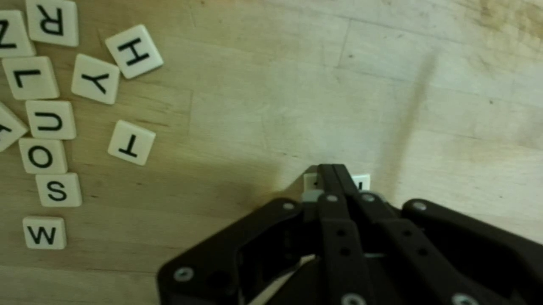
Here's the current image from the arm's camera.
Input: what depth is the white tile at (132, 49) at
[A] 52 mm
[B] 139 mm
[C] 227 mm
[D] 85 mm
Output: [B]
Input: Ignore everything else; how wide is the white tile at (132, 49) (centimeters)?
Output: 1.9 cm
